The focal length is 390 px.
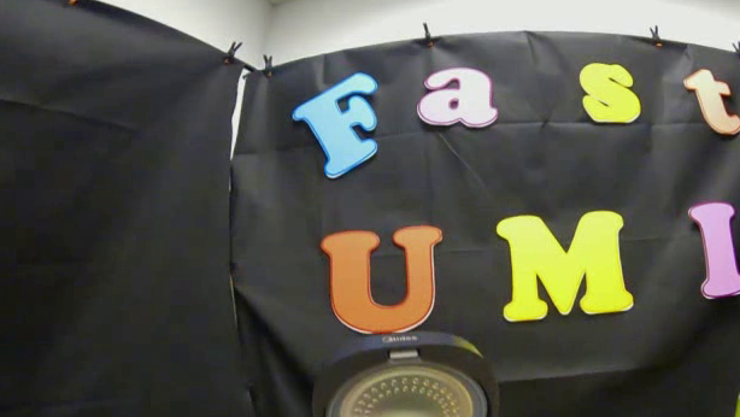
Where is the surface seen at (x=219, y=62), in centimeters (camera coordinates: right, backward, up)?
(-49.9, -110.4, 55.7)

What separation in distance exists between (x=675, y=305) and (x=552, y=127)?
643mm

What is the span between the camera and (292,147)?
1131 millimetres

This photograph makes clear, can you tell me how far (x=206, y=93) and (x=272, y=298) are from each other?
2.349ft

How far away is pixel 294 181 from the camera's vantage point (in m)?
1.093

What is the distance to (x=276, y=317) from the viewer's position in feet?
3.158

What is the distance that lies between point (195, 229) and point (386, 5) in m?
1.247

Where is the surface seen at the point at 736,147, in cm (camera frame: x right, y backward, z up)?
(106.0, -74.9, 29.4)

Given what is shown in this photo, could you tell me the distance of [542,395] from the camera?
764 millimetres

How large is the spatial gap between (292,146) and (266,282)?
455 mm

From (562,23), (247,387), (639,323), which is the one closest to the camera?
(639,323)

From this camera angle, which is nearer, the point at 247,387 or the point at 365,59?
the point at 247,387

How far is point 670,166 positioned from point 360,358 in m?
1.019

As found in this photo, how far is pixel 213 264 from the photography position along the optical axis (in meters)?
0.965

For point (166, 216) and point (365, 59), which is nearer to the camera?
point (166, 216)

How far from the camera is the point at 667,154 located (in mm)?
845

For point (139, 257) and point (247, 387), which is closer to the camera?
point (139, 257)

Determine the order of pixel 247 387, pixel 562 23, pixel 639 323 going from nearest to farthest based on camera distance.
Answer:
pixel 639 323, pixel 247 387, pixel 562 23

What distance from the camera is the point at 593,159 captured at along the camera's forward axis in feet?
2.989

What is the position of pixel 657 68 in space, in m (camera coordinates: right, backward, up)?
(0.874, -0.916, 0.587)

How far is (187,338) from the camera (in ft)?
2.717

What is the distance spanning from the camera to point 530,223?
924mm

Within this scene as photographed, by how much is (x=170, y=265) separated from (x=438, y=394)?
2.463 feet
